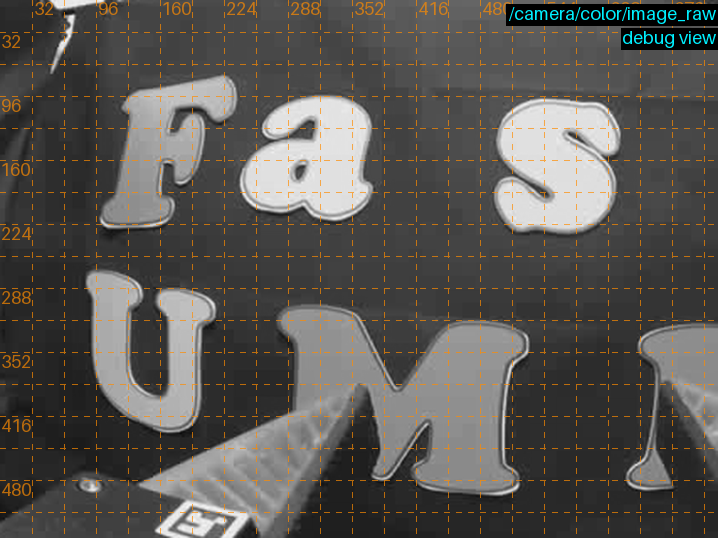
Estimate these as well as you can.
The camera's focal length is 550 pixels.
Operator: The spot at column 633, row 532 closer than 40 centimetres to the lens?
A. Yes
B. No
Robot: B.
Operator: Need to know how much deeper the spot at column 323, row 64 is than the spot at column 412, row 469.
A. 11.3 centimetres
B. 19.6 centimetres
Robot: B.
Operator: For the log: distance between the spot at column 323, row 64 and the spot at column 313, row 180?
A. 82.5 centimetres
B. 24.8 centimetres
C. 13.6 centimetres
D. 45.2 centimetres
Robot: B.
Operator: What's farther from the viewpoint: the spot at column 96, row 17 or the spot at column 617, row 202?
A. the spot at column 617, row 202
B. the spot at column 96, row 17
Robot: B.
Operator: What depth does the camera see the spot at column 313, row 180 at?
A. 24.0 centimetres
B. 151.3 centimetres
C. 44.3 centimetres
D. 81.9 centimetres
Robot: D.
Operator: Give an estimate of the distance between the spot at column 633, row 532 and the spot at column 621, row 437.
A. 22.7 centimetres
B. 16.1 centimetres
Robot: B.
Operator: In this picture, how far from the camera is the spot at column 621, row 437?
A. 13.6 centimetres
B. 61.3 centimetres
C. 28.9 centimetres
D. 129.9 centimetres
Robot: B.
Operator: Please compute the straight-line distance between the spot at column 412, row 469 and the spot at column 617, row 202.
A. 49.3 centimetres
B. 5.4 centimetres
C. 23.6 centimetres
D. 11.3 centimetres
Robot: A.
